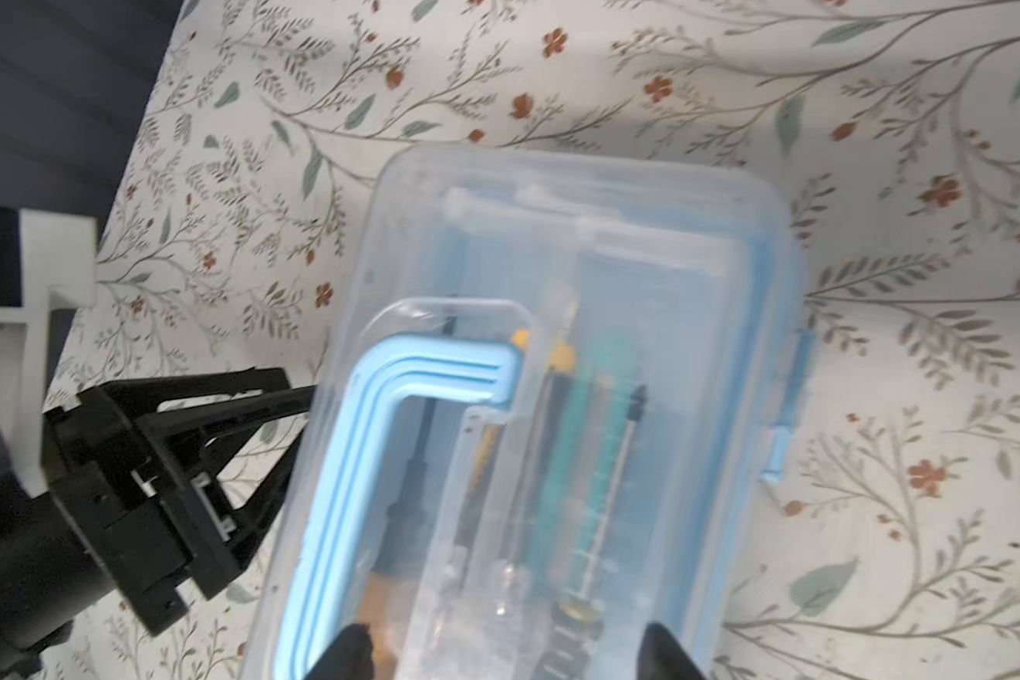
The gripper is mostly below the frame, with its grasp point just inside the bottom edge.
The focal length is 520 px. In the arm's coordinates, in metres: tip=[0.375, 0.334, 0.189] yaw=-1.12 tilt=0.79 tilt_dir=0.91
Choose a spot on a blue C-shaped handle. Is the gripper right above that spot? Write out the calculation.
Blue C-shaped handle: at (410, 364)
Where the gripper would land: (650, 545)
Offset right in the image ≈ -0.050 m
Offset up in the image ≈ 0.063 m
Image right, in the arm's axes = (cos(yaw), sin(yaw)) = (cos(-1.12), sin(-1.12)) = (0.436, -0.900)
Image up, in the arm's axes = (-sin(yaw), cos(yaw)) = (0.900, 0.436)
Move = offset right * image right + offset up * image up = -0.050 * (0.436, -0.900) + 0.063 * (0.900, 0.436) = (0.035, 0.072) m
Target = tip + move = (0.375, 0.334) + (0.035, 0.072) = (0.410, 0.406) m
Length of the move = sqrt(0.035^2 + 0.072^2) = 0.080 m
Lined up (within 0.02 m)? 0.080 >= 0.02, so no
